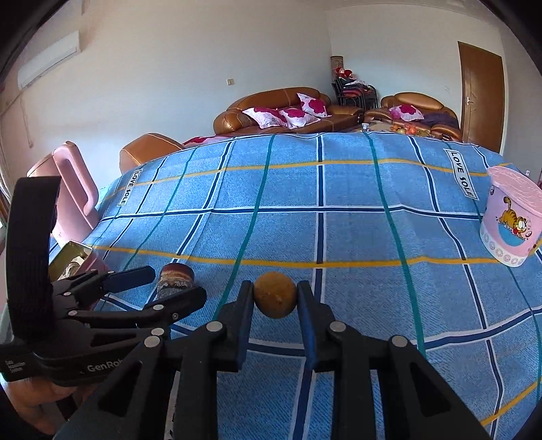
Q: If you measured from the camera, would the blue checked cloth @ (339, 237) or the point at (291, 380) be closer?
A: The point at (291, 380)
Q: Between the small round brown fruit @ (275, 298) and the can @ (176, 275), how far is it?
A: Around 100 millimeters
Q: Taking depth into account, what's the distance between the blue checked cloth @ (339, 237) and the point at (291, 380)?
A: Around 140 millimeters
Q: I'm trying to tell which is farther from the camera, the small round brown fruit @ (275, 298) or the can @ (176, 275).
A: The can
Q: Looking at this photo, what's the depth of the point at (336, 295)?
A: Around 153 millimeters
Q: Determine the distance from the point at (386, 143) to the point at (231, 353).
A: Around 317 millimeters
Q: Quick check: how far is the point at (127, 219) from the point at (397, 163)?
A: Around 449 millimeters
